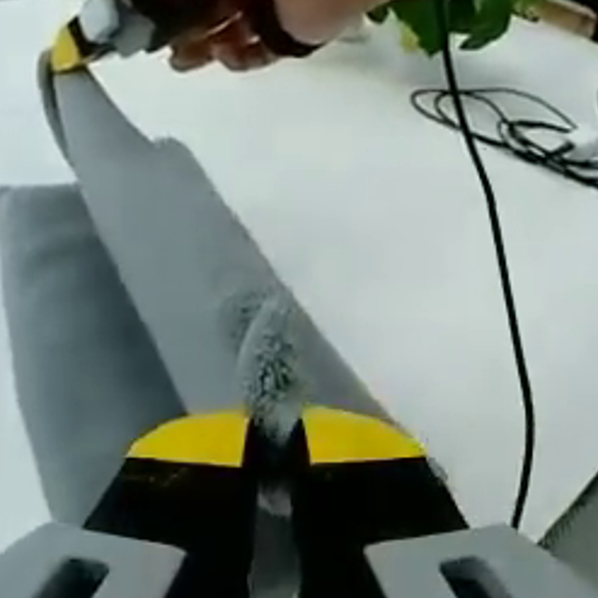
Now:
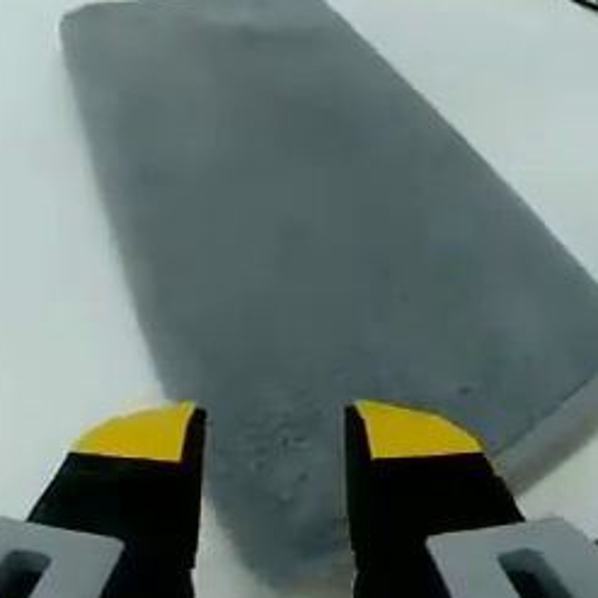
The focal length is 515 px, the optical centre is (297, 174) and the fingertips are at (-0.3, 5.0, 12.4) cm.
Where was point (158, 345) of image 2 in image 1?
[49, 481]
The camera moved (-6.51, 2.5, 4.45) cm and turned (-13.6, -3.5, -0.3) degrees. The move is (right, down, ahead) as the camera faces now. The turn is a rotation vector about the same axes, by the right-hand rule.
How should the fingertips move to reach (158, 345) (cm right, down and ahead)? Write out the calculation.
Match in image 1: (49, 481)
Lens distortion: too large to triangulate
Estimated depth ~ 18.6 cm
Right of the camera ~ -5.4 cm
Down from the camera ~ 6.6 cm
Offset = (right, down, depth) - fingertips = (-5.4, 6.6, 18.6) - (-0.3, 5.0, 12.4) = (-5.1, 1.6, 6.2) cm
Is that point where the fingertips would close? no
